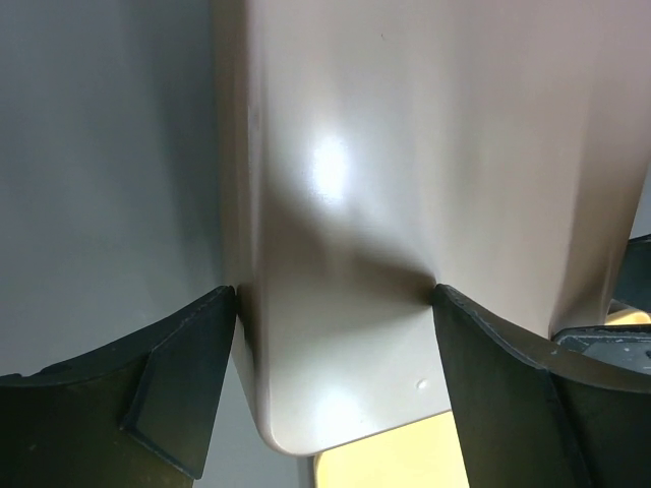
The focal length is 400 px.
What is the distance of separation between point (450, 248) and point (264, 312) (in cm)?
6.9

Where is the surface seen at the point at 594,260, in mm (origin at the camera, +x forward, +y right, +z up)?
(180, 121, -7)

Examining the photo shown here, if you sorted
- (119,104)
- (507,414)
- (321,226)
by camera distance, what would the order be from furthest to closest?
(119,104) → (321,226) → (507,414)

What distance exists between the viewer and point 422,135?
0.123 metres

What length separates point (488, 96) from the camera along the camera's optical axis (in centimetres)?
12.8

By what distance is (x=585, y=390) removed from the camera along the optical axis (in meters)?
0.056

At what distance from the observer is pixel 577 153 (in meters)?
0.153

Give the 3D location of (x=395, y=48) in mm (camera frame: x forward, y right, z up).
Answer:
(110, 18, 55)

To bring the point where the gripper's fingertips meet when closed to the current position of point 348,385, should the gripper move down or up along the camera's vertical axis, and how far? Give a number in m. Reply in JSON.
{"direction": "down", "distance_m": 0.032}

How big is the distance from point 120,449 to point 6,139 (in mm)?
118

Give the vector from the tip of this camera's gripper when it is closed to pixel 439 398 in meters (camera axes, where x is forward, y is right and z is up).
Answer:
(0.016, 0.045, -0.045)

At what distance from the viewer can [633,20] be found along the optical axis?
0.145m

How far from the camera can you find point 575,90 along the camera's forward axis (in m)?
0.143

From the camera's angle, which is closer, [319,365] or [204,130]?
[319,365]

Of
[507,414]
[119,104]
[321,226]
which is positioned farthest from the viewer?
[119,104]

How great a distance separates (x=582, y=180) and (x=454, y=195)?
6.5 centimetres

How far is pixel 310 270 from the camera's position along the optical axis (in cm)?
12.3

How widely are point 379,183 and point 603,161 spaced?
0.106 metres

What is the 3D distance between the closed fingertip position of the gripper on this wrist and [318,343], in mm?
22

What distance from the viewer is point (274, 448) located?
14.4 centimetres

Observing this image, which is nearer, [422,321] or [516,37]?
[516,37]

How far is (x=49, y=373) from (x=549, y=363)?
0.092 meters

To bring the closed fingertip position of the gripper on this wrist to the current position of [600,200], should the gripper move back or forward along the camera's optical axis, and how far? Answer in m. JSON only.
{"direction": "forward", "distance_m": 0.019}

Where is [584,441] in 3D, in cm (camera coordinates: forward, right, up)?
(5.8, 3.8, -2.9)

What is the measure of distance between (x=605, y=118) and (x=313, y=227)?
0.126 metres

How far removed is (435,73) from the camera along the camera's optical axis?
118 millimetres

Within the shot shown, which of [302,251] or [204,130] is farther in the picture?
[204,130]
